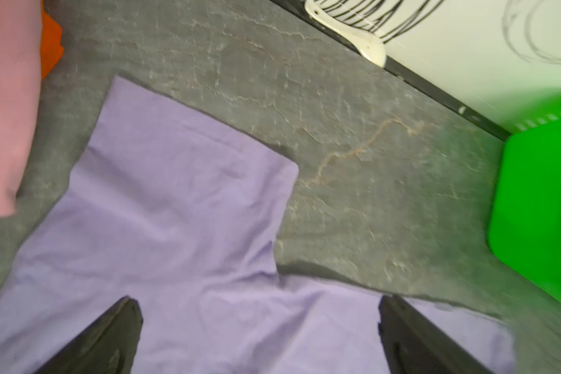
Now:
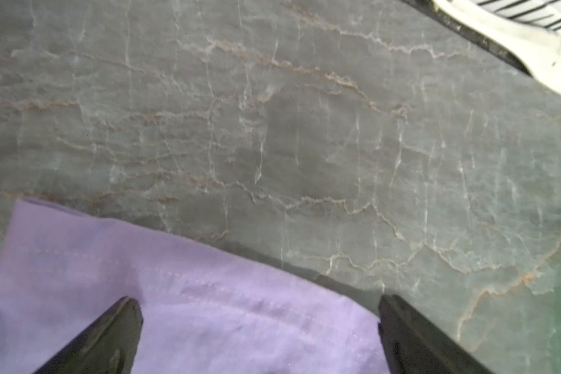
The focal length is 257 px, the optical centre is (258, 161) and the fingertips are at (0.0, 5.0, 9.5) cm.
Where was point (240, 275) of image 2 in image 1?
[209, 125]
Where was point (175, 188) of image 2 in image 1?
[178, 84]
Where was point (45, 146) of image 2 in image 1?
[121, 59]
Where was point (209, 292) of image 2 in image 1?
[195, 129]
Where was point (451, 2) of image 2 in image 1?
[318, 14]
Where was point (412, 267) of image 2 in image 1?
[294, 137]
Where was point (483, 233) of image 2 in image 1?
[332, 126]
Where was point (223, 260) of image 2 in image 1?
[201, 117]
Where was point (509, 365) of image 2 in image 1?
[348, 193]
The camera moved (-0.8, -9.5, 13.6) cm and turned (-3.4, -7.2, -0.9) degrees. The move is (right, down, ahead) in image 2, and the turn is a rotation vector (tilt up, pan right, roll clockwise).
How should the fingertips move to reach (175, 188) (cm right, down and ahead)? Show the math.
In image 1: (178, 84)
Lens distortion: small, but non-square pixels can throw off triangulation
Depth ≈ 11.0 cm
Right of the camera ≈ -3.5 cm
Down from the camera ≈ 1.0 cm
From the fingertips = (right, down, depth) - fingertips = (-3.5, 1.0, 11.0) - (0.0, 5.0, 9.5) = (-3.5, -4.0, 1.5) cm
Would closing now pinch that exact spot? no
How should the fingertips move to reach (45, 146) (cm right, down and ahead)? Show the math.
In image 1: (121, 59)
Lens distortion: small
With the camera's turn undone = (121, 59) rotated by (3.4, 7.2, 0.9) degrees = (159, 45)
Disparity in x = 159 - 45 = 114 px
Pixels from centre = 159 - 258 = -99 px
Depth = (focal length * move right - pixels from centre * move ahead) / disparity = (257 * (-0.8) - (-99) * 13.6) / 114 = (-205.6 - (-1346.4)) / 114 = 1140.8 / 114 = 10.0 cm
Right of the camera = (x - centre x) * depth / focal length = (45 - 258) * 10.0 / 257 = -8.3 cm
Down from the camera = (y - centre y) * depth / focal length = (146 - 161) * 10.0 / 257 = -0.6 cm
From the fingertips = (right, down, depth) - fingertips = (-8.3, -0.6, 10.0) - (0.0, 5.0, 9.5) = (-8.3, -5.6, 0.5) cm
Would closing now pinch that exact spot? no
